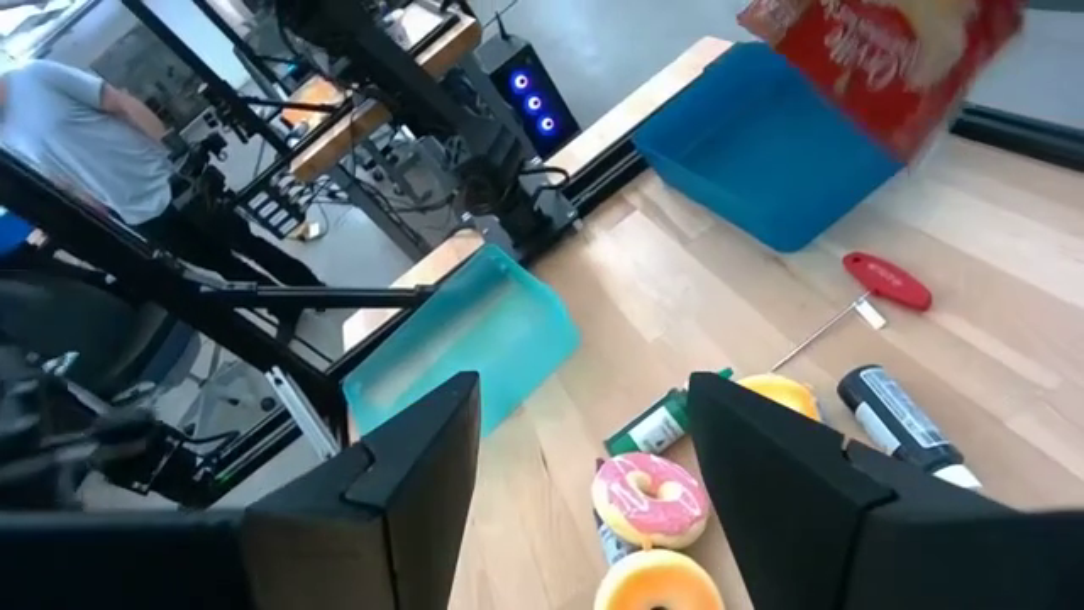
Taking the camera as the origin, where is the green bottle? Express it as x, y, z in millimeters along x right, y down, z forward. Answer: (93, 103, 442)
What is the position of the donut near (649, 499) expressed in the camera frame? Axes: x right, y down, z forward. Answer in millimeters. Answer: (76, 136, 379)
